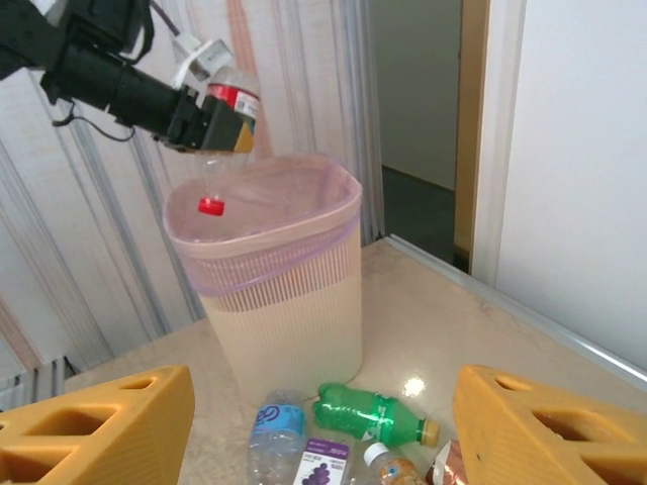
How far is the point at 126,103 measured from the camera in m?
0.404

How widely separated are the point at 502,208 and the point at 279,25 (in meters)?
0.544

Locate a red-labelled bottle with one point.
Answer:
(229, 82)

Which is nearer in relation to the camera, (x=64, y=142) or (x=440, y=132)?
(x=64, y=142)

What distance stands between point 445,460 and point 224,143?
42.2 centimetres

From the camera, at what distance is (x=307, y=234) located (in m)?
0.445

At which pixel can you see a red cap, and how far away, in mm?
(210, 207), 538 mm

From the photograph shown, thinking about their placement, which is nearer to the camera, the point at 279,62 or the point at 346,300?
the point at 346,300

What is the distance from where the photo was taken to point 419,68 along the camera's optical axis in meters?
2.726

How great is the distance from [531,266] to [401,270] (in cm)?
24.9

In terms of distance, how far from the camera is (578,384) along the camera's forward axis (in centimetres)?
55.6

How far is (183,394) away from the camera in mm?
90

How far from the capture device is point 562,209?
0.655m

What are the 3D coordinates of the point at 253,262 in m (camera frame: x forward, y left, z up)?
(0.439, 0.075, -0.024)

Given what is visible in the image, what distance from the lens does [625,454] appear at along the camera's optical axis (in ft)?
0.189

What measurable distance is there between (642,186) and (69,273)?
0.912m

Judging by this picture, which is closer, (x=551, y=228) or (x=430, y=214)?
(x=551, y=228)

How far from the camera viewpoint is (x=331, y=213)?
450mm

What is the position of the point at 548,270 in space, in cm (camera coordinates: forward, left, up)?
(71.9, -41.3, -5.5)
